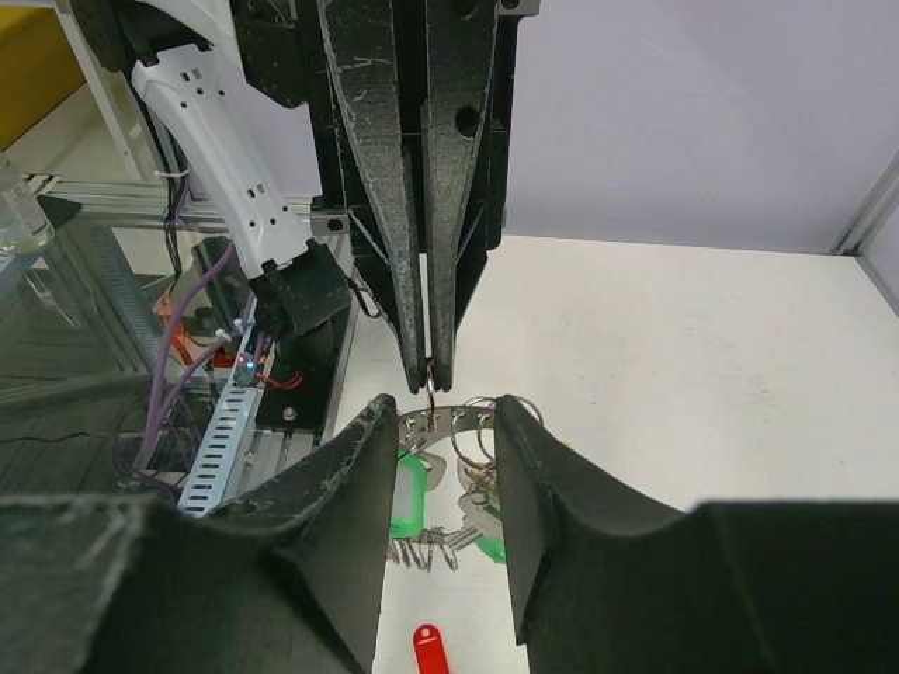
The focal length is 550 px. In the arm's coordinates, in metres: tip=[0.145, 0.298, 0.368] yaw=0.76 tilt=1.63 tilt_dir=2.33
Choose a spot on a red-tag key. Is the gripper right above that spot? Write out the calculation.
Red-tag key: pixel (426, 639)
Where the gripper would land: below the picture
Error right in the picture ≈ -0.002 m
Error up in the picture ≈ 0.028 m
Picture right, in the arm's axes = (cos(yaw), sin(yaw)) = (cos(0.76), sin(0.76)) = (0.725, 0.689)
Picture up, in the arm's axes = (-sin(yaw), cos(yaw)) = (-0.689, 0.725)
Move = error right · picture right + error up · picture up = -0.002 · (0.725, 0.689) + 0.028 · (-0.689, 0.725) = (-0.021, 0.019) m
New position = tip + move = (0.145, 0.298) + (-0.021, 0.019) = (0.124, 0.317) m
Length of the move = √((-0.021)² + 0.019²) = 0.028 m
Lined up (within 0.02 m)? 0.028 ≥ 0.02, so no
